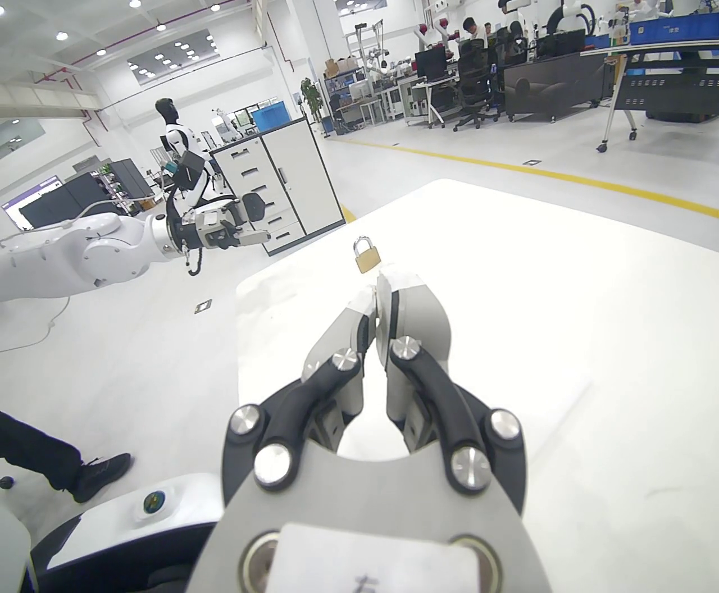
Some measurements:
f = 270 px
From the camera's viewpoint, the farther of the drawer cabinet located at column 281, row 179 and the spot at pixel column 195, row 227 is the drawer cabinet located at column 281, row 179.
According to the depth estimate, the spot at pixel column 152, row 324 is 2.14 meters from the camera.
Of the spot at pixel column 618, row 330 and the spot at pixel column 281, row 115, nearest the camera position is the spot at pixel column 618, row 330.
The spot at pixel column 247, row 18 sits 5.12 meters from the camera.
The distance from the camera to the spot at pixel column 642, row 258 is 0.32 meters.
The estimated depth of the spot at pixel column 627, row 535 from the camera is 0.15 meters.
